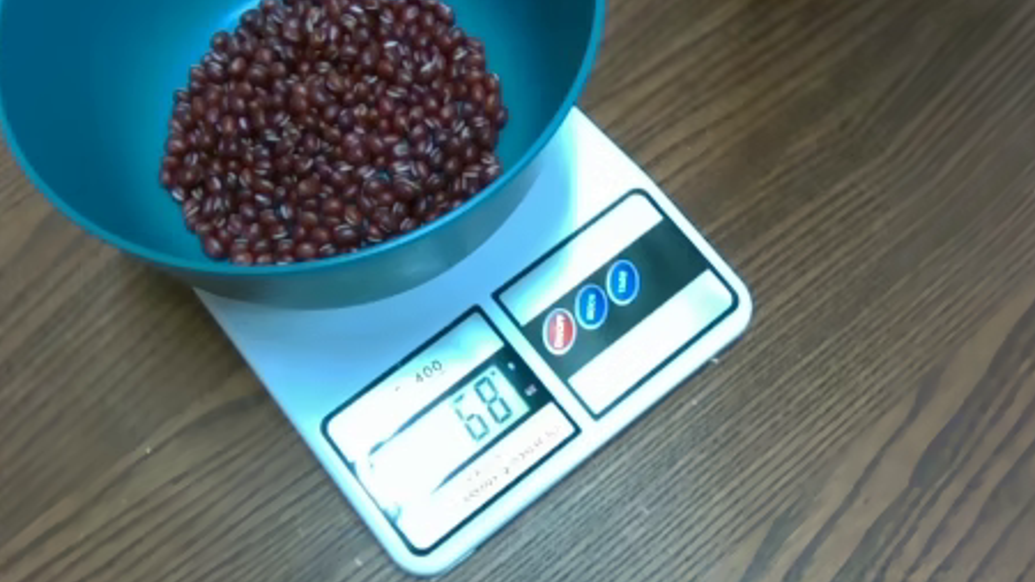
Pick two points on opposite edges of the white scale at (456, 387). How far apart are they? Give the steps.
True size: about 15.2 cm
Opposite edges: (308, 443), (654, 184)
Size in pixels = sqrt((654 - 308)^2 + (443 - 184)^2) = 432 px
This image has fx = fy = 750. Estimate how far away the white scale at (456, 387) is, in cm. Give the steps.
Distance = focal length * true size / size in pixels = 750 * 15.2 / 432 = 26.4 cm
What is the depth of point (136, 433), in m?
0.271
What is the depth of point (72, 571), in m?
0.257
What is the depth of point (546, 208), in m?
0.265
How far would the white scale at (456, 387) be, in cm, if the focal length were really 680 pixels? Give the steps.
Distance = focal length * true size / size in pixels = 680 * 15.2 / 432 = 23.9 cm
